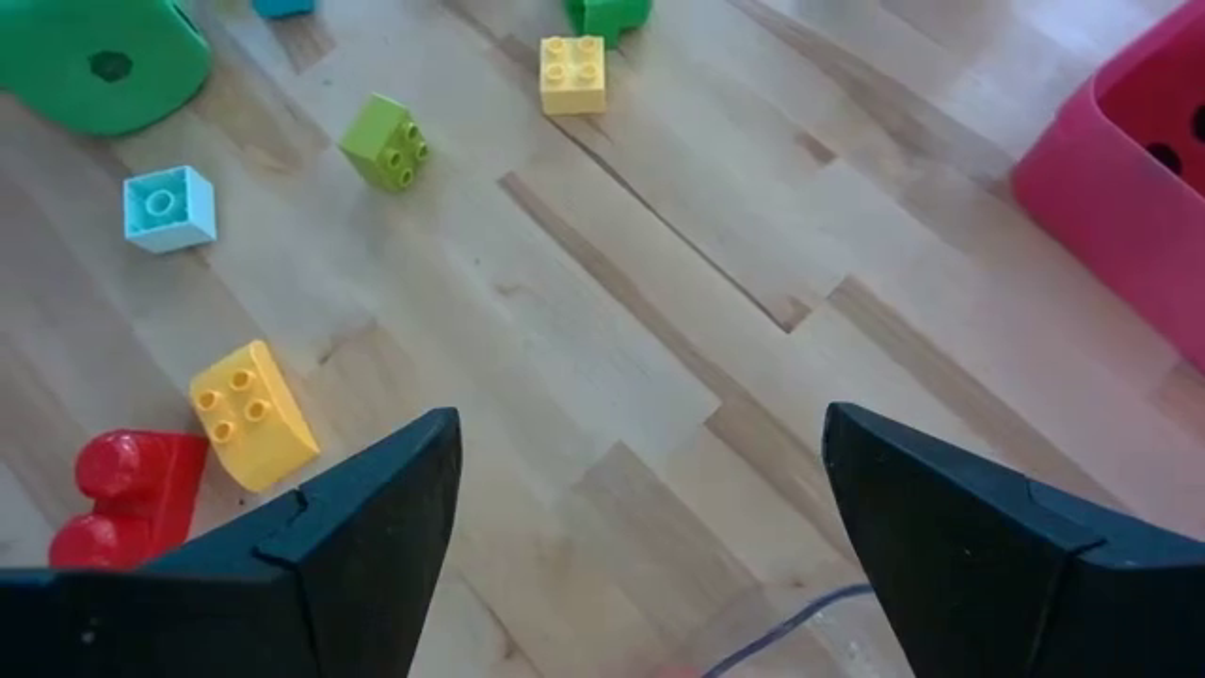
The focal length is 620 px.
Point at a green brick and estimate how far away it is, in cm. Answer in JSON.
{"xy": [386, 140], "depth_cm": 28.3}
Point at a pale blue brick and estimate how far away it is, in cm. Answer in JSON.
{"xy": [166, 204], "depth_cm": 29.6}
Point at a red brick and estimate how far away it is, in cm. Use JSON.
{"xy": [123, 494], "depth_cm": 24.2}
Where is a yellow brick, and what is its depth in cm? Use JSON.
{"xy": [255, 415], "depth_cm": 26.1}
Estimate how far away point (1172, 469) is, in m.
0.257
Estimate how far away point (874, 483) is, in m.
0.091
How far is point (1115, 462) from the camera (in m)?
0.259
